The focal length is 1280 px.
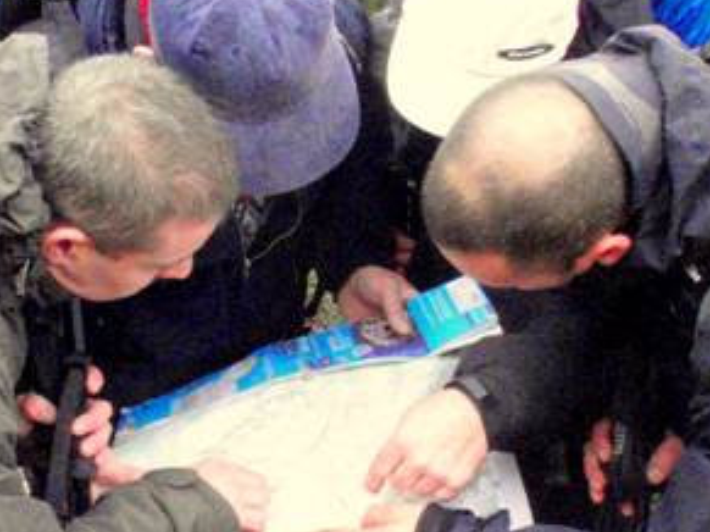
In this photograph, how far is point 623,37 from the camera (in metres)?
2.25

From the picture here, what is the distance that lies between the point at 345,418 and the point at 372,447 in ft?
0.27

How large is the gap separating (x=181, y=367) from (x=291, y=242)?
1.25ft

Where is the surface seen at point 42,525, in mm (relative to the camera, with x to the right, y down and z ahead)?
(-490, 407, 1984)

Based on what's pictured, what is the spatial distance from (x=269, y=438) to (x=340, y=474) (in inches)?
6.2

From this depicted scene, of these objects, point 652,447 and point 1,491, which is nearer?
point 1,491

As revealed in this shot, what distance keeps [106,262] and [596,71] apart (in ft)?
2.79

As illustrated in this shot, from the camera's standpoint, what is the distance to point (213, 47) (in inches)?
87.4

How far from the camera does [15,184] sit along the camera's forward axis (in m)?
1.84

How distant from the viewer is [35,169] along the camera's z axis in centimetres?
191

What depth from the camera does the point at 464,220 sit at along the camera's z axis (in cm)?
207

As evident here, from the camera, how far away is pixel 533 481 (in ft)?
9.82

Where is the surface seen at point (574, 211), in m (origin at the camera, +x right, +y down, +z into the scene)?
(0.34, -0.09, 2.02)

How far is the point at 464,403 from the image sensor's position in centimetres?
254

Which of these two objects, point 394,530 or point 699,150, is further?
point 394,530

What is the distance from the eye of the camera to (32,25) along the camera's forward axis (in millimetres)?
2491

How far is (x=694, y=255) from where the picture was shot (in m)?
2.10

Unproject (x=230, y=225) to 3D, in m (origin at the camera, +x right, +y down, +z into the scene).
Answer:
(-0.25, -0.08, 2.59)

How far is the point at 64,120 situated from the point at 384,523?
1.01 metres

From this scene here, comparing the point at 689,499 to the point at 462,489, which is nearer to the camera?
the point at 689,499

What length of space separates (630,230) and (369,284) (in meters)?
0.90
